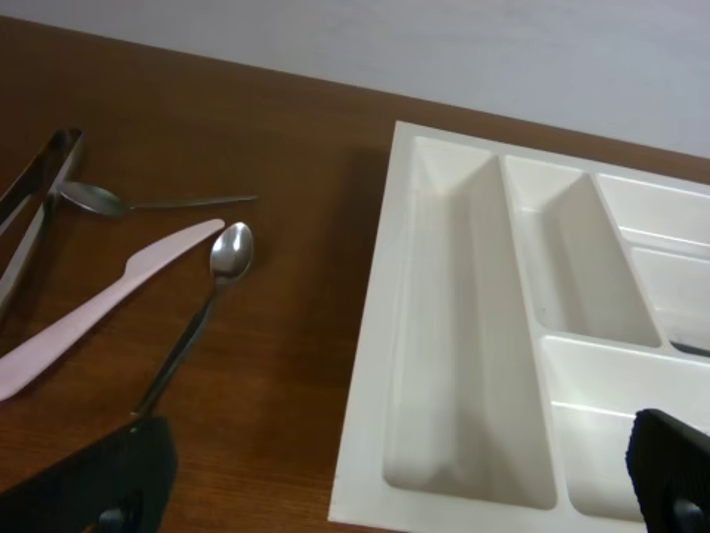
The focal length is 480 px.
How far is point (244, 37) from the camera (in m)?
0.557
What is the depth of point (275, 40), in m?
0.558
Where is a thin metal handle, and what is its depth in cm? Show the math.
Location: (188, 338)
Opposite edges: (138, 415), (214, 297)
Size in pixels = sqrt((214 - 138)**2 + (415 - 297)**2) = 140 px
Actual size ~ 8.1 cm
Distance from the camera = focal length * actual size / size in pixels = 480 * 8.1 / 140 = 27.8 cm
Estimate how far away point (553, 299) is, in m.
0.359
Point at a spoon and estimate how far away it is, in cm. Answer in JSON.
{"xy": [231, 253], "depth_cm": 30.7}
